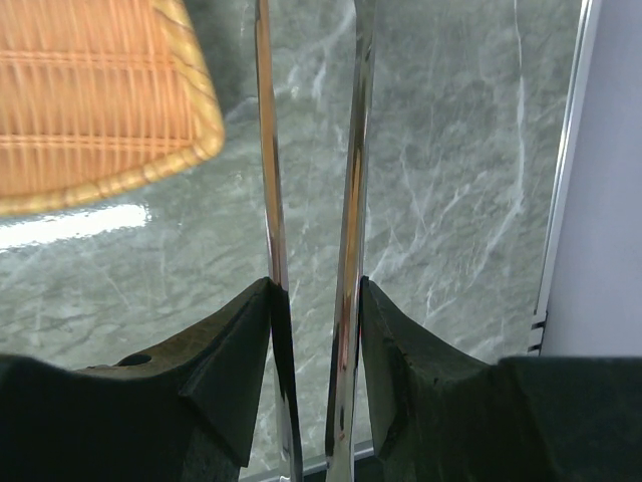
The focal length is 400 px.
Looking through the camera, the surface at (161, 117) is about 0.195 meters away.
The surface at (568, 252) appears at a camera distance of 0.354 meters.
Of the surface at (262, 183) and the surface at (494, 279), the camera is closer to the surface at (262, 183).
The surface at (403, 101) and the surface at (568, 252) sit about 0.222 meters from each other.
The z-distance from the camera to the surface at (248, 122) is 0.232 meters.
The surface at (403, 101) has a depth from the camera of 0.250 meters.
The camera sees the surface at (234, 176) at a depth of 0.243 meters.
